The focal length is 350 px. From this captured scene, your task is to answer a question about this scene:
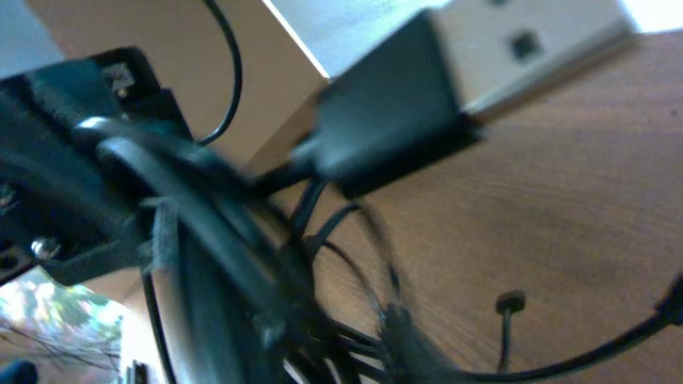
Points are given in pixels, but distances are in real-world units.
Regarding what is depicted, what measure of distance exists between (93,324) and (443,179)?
256.0 cm

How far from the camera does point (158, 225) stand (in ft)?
0.246

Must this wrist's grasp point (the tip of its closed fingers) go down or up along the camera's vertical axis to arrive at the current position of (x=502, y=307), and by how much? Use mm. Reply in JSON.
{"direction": "down", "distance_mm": 61}

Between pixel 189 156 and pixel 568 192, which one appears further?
pixel 568 192

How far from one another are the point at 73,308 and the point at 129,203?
266.8 cm

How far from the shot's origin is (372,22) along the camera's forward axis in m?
0.696

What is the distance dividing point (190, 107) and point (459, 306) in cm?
78.8

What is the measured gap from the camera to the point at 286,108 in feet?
3.226

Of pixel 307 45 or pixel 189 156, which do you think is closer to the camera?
pixel 189 156

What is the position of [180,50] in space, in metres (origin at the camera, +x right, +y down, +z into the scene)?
(-0.376, -0.337, 0.822)

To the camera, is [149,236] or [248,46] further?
[248,46]

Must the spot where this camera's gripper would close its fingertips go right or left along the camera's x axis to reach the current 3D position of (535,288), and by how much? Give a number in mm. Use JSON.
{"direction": "right", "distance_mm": 160}

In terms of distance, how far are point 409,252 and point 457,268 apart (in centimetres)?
6.3

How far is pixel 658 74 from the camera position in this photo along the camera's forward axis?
1.113ft

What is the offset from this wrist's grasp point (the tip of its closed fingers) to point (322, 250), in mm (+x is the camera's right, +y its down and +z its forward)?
(-22, 47, 394)

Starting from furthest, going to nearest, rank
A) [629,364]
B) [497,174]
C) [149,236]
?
1. [497,174]
2. [629,364]
3. [149,236]

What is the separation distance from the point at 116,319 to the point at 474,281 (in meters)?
2.579

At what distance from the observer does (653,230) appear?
10.02 inches

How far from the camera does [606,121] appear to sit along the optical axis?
0.340 metres

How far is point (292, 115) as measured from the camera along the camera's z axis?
98.5 cm

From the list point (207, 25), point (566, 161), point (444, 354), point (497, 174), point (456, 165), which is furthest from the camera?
point (207, 25)

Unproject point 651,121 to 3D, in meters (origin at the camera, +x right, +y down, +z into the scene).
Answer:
(0.284, -0.064, 0.312)

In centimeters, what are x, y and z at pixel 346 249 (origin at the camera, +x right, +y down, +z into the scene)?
(1.0, 7.5, 45.7)

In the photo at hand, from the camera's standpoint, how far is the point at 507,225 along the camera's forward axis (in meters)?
0.333

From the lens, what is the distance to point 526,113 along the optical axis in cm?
41.7

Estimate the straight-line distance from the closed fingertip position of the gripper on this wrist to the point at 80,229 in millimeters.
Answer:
81

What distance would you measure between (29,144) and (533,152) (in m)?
0.408
